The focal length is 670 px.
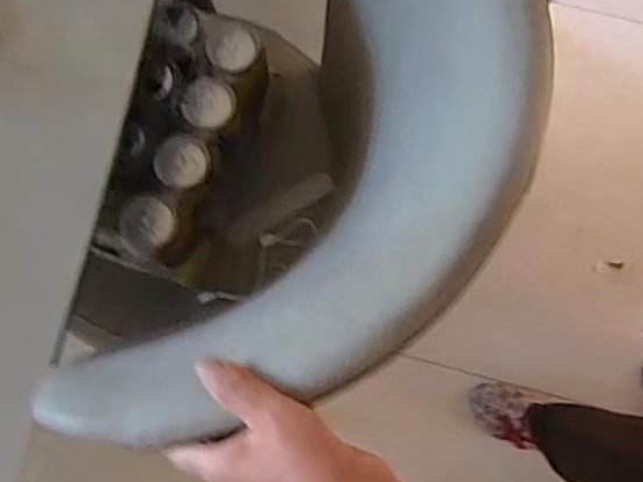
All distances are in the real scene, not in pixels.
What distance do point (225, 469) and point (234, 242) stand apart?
1.547ft

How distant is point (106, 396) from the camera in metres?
0.42

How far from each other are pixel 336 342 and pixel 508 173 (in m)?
0.14

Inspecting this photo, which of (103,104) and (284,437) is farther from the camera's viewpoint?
(103,104)

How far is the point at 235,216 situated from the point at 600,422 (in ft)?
1.91

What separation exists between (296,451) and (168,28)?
489 mm

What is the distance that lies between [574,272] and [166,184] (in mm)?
865

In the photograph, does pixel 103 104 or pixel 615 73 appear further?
pixel 615 73

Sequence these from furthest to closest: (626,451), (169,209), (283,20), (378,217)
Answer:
(283,20) → (626,451) → (169,209) → (378,217)

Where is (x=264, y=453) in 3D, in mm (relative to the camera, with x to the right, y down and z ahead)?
(-29, 110, 354)

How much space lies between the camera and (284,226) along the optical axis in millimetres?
784

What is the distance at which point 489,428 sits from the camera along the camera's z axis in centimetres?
115.9

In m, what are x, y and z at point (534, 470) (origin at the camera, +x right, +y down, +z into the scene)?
(0.365, 0.392, 1.158)

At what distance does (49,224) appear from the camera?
56.3cm

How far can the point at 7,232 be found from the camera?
55.4cm

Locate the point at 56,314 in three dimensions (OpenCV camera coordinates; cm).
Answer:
(-21.8, 6.0, 55.7)

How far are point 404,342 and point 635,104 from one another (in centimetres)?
125.3

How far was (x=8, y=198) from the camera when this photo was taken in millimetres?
553

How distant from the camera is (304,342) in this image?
385mm

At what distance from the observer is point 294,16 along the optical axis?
1007 millimetres

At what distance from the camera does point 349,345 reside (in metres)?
0.38

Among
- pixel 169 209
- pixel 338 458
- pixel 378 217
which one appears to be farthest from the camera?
pixel 169 209

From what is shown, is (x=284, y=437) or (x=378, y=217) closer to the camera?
(x=284, y=437)
